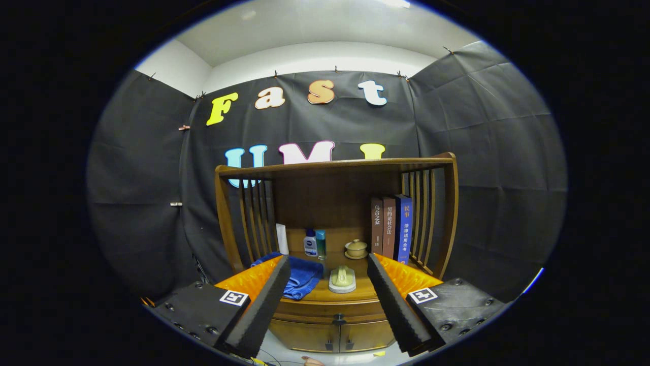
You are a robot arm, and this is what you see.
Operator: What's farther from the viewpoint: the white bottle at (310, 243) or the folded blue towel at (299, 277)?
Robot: The white bottle.
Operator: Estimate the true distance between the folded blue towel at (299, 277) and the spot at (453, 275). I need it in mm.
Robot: ~948 mm
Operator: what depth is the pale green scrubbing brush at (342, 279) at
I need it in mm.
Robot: 378 mm, roughly.
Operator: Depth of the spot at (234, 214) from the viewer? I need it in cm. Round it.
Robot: About 97 cm.
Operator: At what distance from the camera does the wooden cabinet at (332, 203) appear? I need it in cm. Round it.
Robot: I'd estimate 67 cm.
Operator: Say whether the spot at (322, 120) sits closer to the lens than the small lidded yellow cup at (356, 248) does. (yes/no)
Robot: no
